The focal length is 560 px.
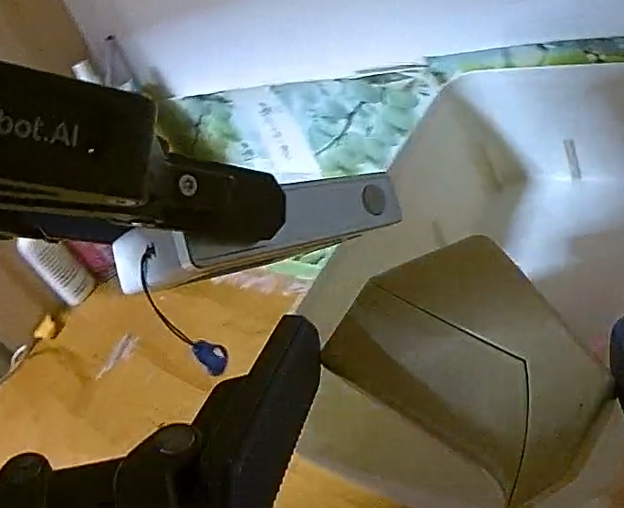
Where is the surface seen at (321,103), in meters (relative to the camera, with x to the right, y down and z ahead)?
(0.005, -0.115, 0.426)

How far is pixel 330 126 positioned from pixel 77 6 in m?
0.331

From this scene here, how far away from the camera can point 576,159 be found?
320 mm

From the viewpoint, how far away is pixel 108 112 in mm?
93

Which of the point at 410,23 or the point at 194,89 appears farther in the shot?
the point at 194,89

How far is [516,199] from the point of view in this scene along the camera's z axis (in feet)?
1.149

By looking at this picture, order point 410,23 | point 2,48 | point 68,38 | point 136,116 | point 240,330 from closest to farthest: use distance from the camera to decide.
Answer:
point 136,116
point 410,23
point 240,330
point 2,48
point 68,38

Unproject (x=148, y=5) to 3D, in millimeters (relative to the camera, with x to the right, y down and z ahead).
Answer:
(-158, -211, 457)

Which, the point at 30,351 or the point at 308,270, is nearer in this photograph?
the point at 308,270

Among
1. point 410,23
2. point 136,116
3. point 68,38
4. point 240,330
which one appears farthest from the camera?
point 68,38

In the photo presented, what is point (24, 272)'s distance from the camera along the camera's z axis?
0.553m

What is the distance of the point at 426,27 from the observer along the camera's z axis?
0.315 m

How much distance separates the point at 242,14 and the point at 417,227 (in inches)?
8.57

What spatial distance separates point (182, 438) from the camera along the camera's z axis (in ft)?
0.273

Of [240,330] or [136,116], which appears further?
[240,330]

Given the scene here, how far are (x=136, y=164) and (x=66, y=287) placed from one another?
52.3 centimetres

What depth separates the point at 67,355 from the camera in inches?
20.40

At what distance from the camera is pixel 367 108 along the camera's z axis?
40.0 centimetres

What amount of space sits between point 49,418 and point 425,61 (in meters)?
0.438

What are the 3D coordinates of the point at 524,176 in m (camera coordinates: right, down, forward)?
(0.141, -0.051, 0.355)

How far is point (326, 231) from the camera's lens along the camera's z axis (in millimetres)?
181

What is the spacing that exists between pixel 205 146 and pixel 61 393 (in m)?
0.290

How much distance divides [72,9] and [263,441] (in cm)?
59.6
